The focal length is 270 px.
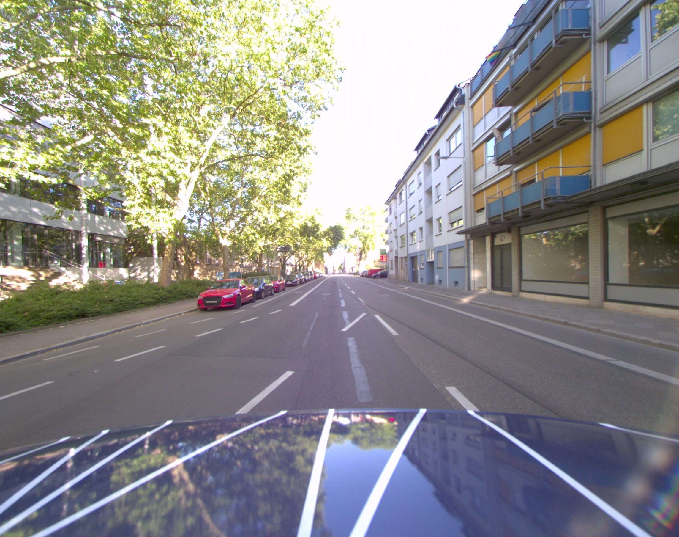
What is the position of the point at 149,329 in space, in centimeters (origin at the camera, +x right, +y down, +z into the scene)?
(-639, 207, 888)

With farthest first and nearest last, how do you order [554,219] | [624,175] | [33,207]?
[33,207] > [554,219] > [624,175]

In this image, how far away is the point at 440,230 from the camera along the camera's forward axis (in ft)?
76.9

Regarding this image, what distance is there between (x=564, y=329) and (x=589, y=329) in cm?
52

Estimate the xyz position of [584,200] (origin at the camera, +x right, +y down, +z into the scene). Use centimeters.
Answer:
(755, -207, 858)

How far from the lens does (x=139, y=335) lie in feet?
26.5

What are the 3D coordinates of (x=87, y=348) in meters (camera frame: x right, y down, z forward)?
(-6.44, 2.05, 6.69)

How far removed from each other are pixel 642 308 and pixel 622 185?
3.57 meters

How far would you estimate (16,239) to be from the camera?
1852 cm

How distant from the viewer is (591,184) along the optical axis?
9392mm

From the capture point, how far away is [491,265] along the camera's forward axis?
15.3m

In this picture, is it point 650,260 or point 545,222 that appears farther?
point 650,260

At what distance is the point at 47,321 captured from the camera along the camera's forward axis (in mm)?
7898

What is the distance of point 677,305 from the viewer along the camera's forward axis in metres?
7.18

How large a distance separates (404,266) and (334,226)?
1904 centimetres

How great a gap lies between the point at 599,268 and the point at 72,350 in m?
15.6

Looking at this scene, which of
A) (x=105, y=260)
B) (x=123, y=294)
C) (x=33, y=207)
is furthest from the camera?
(x=105, y=260)

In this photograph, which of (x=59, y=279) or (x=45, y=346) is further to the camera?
(x=59, y=279)

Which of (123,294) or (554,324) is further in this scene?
(123,294)

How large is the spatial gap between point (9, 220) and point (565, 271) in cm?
3292

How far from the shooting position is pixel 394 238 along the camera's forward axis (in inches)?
1618

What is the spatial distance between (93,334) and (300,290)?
17.6m

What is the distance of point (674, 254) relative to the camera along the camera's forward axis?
13167 mm
